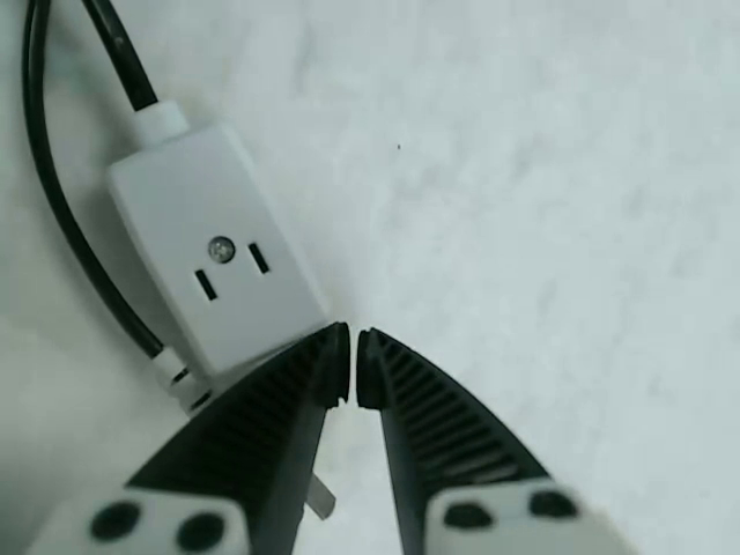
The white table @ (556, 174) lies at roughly 14.2 cm from the camera.
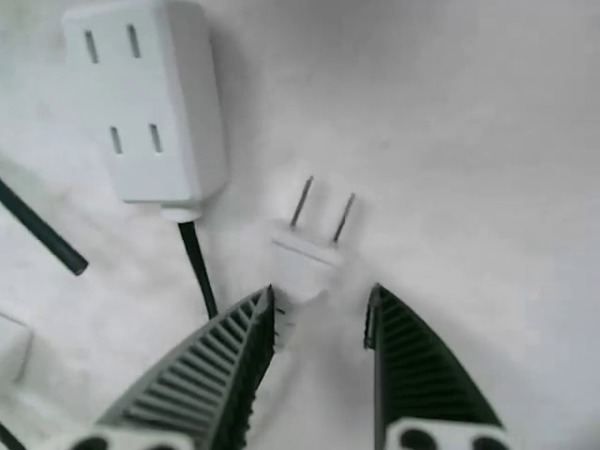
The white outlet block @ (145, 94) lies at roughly 10.6 cm from the camera.
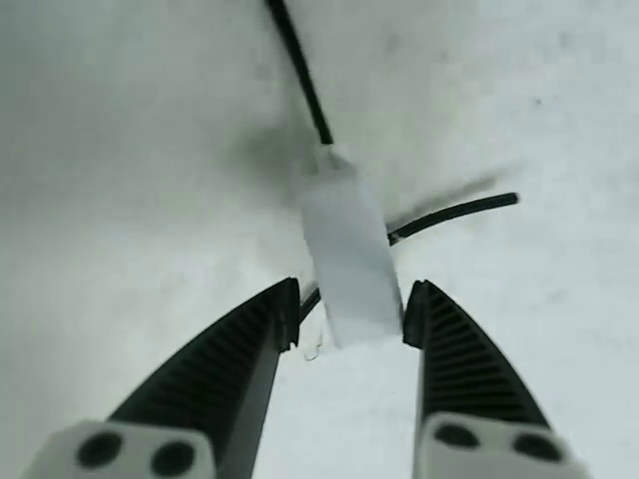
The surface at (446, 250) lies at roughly 15.8 cm from the camera.
